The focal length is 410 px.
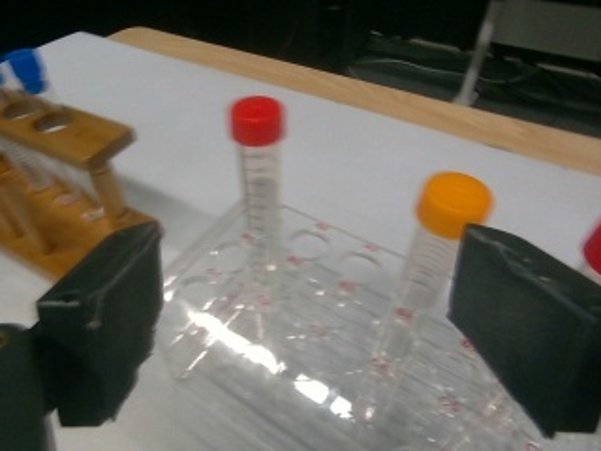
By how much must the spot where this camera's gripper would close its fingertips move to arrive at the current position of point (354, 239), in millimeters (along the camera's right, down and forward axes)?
(24, 0, 70)

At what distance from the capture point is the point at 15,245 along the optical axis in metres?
0.244

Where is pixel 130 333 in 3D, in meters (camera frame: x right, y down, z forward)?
(-0.031, 0.020, 0.073)

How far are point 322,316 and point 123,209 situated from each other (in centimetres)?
15.5

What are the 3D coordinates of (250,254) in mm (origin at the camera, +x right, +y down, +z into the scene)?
(-22, 13, 175)

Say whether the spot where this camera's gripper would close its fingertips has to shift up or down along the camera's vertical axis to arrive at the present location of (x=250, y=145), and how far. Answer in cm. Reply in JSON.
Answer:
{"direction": "up", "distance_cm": 3.6}

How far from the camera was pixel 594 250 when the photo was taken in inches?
4.51

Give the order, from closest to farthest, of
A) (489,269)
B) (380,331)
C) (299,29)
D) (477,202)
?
(489,269) < (477,202) < (380,331) < (299,29)

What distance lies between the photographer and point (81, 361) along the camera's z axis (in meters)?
0.061

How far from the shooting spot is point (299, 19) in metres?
1.451

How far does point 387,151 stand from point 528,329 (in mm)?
292

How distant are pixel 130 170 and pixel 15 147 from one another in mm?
88

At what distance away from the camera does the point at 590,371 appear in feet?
0.217

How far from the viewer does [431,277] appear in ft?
0.479

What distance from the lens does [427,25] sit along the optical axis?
2.004 m

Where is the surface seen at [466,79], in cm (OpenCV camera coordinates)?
(62.2, -54.9, 158.9)

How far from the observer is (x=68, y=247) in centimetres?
24.5

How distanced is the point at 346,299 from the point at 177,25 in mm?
1612

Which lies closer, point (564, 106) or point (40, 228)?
point (40, 228)

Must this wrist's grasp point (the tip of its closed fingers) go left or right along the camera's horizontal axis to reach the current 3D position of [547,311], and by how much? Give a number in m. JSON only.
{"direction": "right", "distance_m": 0.041}

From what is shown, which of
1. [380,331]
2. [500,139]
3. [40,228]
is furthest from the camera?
[500,139]

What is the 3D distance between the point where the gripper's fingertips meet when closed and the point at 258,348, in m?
0.052

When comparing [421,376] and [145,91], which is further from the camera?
[145,91]

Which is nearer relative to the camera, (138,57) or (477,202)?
(477,202)

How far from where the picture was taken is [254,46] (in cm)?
153.9

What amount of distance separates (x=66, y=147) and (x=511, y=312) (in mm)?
209

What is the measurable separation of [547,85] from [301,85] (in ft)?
5.664
